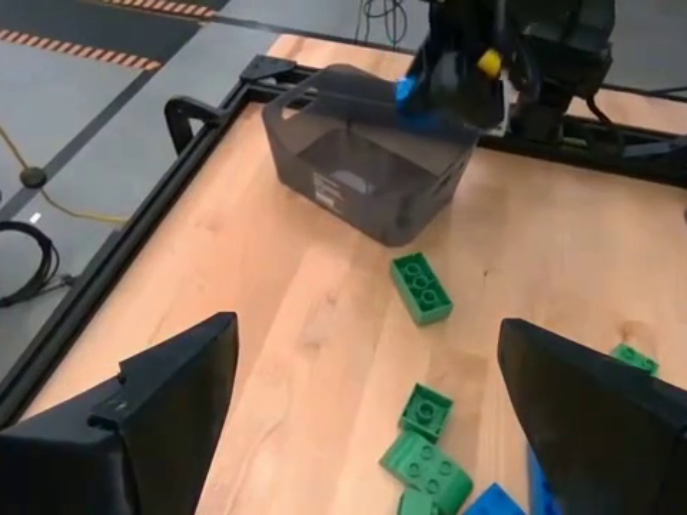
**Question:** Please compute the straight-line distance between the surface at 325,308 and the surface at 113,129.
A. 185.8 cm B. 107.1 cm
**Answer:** A. 185.8 cm

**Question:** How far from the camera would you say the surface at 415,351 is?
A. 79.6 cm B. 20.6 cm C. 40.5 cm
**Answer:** C. 40.5 cm

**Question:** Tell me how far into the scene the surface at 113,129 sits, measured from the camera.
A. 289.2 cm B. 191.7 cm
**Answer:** B. 191.7 cm

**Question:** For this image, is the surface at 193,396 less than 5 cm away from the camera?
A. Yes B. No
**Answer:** B. No

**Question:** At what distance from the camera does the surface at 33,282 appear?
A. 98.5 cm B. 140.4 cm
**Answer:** B. 140.4 cm

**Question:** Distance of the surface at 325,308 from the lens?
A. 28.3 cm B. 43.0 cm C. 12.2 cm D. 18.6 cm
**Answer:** B. 43.0 cm

